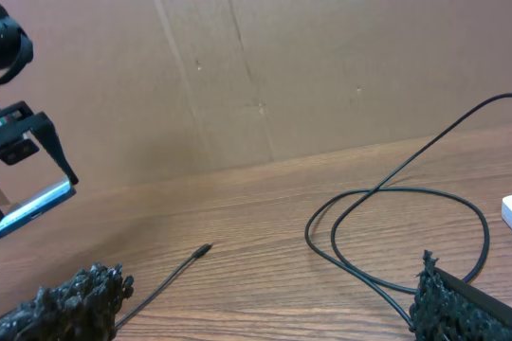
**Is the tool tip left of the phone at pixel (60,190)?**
No

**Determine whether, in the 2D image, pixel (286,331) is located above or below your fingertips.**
Below

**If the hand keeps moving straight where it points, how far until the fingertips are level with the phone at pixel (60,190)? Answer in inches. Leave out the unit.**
7.7

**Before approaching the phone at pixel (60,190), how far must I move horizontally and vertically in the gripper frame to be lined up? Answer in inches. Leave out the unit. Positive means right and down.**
[-8.4, 3.0]

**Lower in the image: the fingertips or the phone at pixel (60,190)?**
The fingertips

